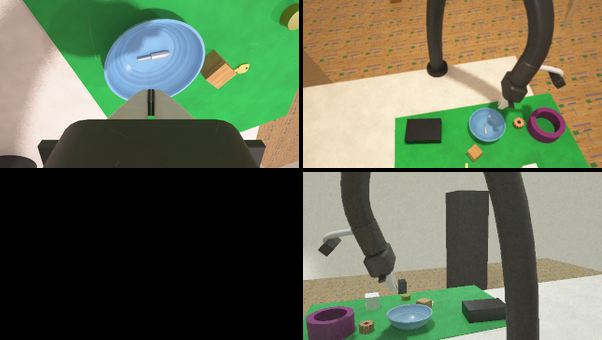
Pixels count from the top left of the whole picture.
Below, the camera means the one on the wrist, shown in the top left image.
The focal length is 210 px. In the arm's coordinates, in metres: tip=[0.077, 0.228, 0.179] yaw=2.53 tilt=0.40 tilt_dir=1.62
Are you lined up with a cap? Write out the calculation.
Cap: at (290, 17)
Spot straight below the gripper: (129, 35)
Offset right in the image ≈ 0.211 m
Offset up in the image ≈ -0.003 m
Image right, in the arm's axes = (cos(yaw), sin(yaw)) = (cos(2.53), sin(2.53)) = (-0.819, 0.574)
Image up, in the arm's axes = (-sin(yaw), cos(yaw)) = (-0.574, -0.819)
Move = offset right * image right + offset up * image up = 0.211 * (-0.819, 0.574) + (-0.003) * (-0.574, -0.819) = (-0.171, 0.124) m
Target = tip + move = (0.077, 0.228) + (-0.171, 0.124) = (-0.094, 0.352) m
Distance to move = sqrt((-0.171)^2 + 0.124^2) = 0.211 m
Lined up (within 0.02 m)? 0.211 >= 0.02, so no
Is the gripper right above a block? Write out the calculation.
Block: at (216, 69)
Spot straight below the gripper: (129, 35)
Offset right in the image ≈ 0.110 m
Offset up in the image ≈ -0.056 m
Image right, in the arm's axes = (cos(yaw), sin(yaw)) = (cos(2.53), sin(2.53)) = (-0.819, 0.574)
Image up, in the arm's axes = (-sin(yaw), cos(yaw)) = (-0.574, -0.819)
Move = offset right * image right + offset up * image up = 0.110 * (-0.819, 0.574) + (-0.056) * (-0.574, -0.819) = (-0.058, 0.109) m
Target = tip + move = (0.077, 0.228) + (-0.058, 0.109) = (0.019, 0.337) m
Distance to move = sqrt((-0.058)^2 + 0.109^2) = 0.123 m
Lined up (within 0.02 m)? 0.123 >= 0.02, so no
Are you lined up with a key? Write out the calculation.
Key: at (242, 68)
Spot straight below the gripper: (129, 35)
Offset right in the image ≈ 0.178 m
Offset up in the image ≈ -0.092 m
Image right, in the arm's axes = (cos(yaw), sin(yaw)) = (cos(2.53), sin(2.53)) = (-0.819, 0.574)
Image up, in the arm's axes = (-sin(yaw), cos(yaw)) = (-0.574, -0.819)
Move = offset right * image right + offset up * image up = 0.178 * (-0.819, 0.574) + (-0.092) * (-0.574, -0.819) = (-0.093, 0.178) m
Target = tip + move = (0.077, 0.228) + (-0.093, 0.178) = (-0.016, 0.406) m
Distance to move = sqrt((-0.093)^2 + 0.178^2) = 0.201 m
Lined up (within 0.02 m)? 0.201 >= 0.02, so no
